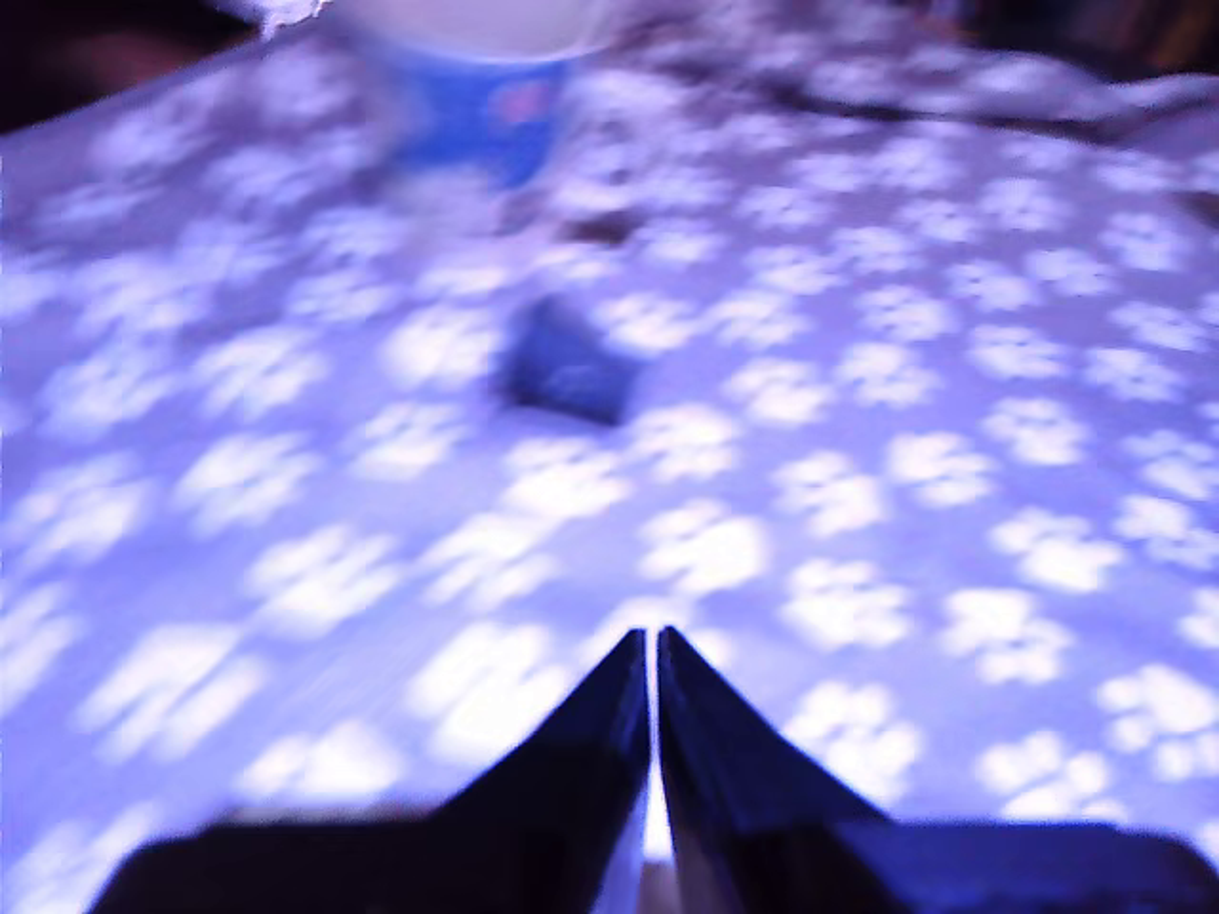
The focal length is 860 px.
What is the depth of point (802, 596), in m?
0.240
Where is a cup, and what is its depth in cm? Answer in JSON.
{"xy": [479, 77], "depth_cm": 26.1}
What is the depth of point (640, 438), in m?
0.272
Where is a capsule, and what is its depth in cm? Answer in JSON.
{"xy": [568, 364], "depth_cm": 25.8}
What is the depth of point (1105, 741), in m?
0.222
